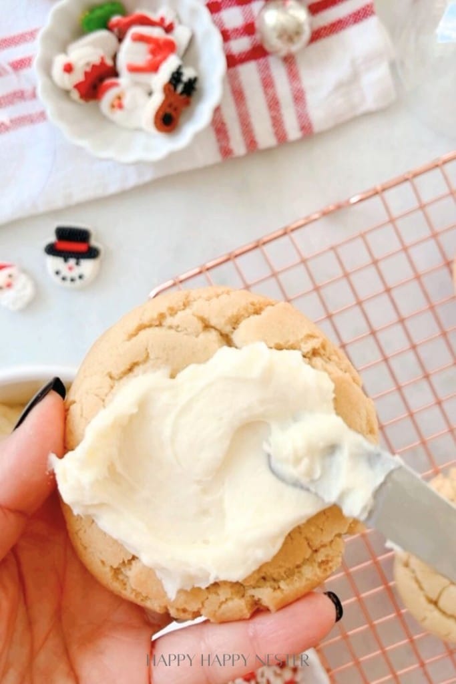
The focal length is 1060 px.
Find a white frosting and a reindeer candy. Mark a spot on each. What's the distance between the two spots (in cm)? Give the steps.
White frosting: at (200, 463), depth: about 29.7 cm
Reindeer candy: at (169, 96), depth: about 37.8 cm
Difference across the image: about 12.2 cm
Depth difference = 37.8 - 29.7 = 8.1 cm
Total distance = sqrt(difference across the image^2 + depth difference^2) = sqrt(12.2^2 + 8.1^2) = 14.6 cm
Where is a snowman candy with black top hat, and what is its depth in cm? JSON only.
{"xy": [73, 257], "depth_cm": 39.7}
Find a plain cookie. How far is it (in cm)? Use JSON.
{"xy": [182, 347], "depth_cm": 30.8}
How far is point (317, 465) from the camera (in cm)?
29.6
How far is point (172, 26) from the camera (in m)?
0.384
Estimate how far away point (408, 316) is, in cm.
39.8
